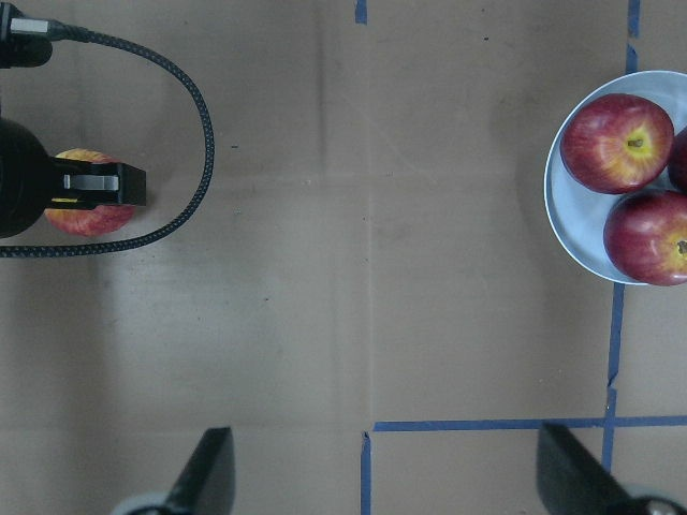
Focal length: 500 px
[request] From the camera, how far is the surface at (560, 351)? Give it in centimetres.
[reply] 47.1 centimetres from the camera.
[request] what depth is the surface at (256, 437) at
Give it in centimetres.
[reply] Approximately 48.3 centimetres.
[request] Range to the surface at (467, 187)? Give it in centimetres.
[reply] 44.8 centimetres from the camera.
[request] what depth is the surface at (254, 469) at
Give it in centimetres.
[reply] It's 48.8 centimetres away.
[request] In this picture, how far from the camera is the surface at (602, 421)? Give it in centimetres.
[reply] I'd estimate 48.2 centimetres.
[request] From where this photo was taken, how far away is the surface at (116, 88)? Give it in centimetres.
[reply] It's about 43.4 centimetres away.
